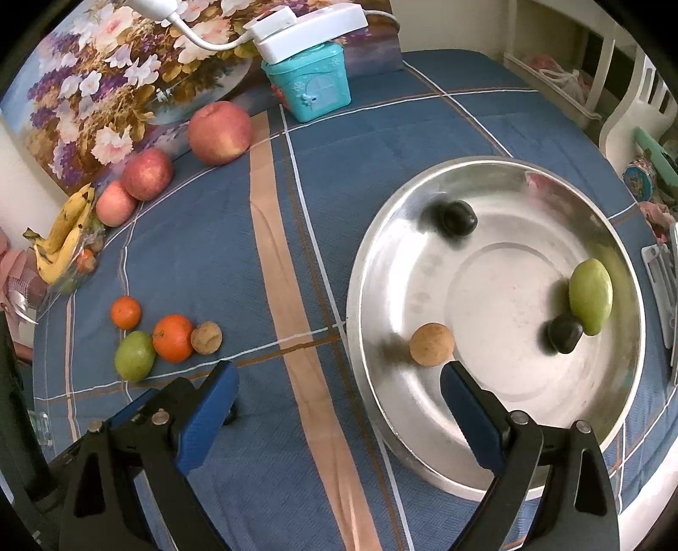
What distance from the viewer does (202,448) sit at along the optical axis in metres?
0.068

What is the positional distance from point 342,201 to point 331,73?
0.527 feet

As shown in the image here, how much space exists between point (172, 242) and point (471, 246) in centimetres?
28.2

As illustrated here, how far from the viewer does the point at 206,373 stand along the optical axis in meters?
0.185

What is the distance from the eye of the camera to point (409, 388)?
0.149 metres

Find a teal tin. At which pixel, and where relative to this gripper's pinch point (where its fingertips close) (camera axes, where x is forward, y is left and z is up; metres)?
[312,85], offset (0.085, 0.028, 0.256)

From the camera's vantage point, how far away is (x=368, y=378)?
0.428ft

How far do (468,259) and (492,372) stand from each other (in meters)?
0.081

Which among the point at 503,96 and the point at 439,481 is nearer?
the point at 439,481

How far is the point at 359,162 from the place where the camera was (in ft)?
0.697

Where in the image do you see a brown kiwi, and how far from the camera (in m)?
(431, 344), 0.140 m

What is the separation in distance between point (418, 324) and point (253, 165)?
0.732ft

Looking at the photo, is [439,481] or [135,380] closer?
[439,481]

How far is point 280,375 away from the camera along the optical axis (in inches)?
6.80

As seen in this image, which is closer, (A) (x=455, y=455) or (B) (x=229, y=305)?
(A) (x=455, y=455)

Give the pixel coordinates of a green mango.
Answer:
(590, 296)

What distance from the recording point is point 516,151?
0.621 feet

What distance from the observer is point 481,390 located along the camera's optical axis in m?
0.080

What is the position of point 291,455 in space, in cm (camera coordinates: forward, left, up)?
(15.2, 3.2, -11.3)

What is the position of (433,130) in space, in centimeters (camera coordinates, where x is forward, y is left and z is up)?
(21.3, -9.6, 16.1)

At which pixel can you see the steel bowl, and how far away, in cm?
[382, 407], 12.5 cm
